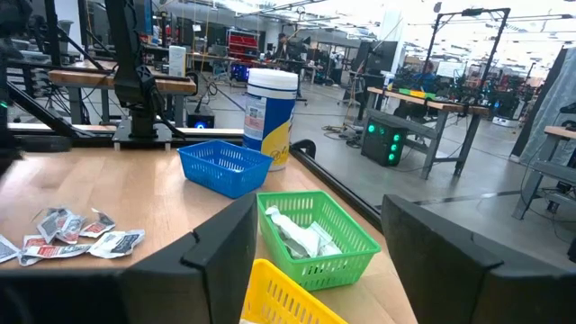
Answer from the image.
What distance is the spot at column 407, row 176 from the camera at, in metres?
Close to 2.840 metres.
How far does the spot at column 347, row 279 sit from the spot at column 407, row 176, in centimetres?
Roughly 269.9 centimetres.
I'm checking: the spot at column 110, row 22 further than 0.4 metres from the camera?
yes
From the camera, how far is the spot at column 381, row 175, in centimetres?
The spot at column 381, row 175 sits about 279.6 centimetres away.
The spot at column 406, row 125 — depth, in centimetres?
Approximately 298.3 centimetres.
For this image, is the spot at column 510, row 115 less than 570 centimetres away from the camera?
yes
